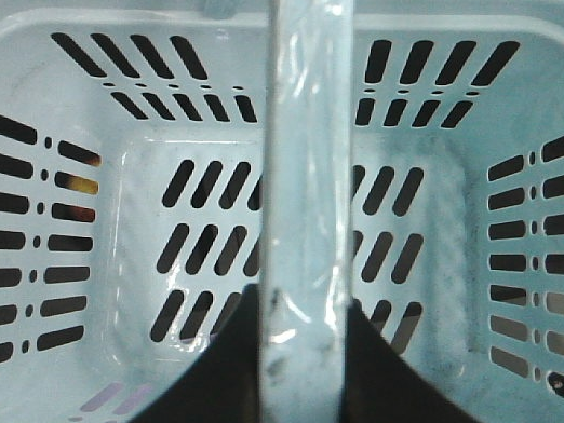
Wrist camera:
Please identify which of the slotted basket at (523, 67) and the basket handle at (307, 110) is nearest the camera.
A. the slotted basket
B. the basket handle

B. the basket handle

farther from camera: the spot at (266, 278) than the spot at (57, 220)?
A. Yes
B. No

B. No

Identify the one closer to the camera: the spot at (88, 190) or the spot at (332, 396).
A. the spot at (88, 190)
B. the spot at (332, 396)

B. the spot at (332, 396)

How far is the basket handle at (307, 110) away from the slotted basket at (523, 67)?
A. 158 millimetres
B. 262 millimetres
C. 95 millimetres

A. 158 millimetres

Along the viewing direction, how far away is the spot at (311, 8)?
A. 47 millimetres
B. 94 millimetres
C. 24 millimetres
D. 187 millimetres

B. 94 millimetres

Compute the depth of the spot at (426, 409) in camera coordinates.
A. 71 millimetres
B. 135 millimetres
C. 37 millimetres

A. 71 millimetres

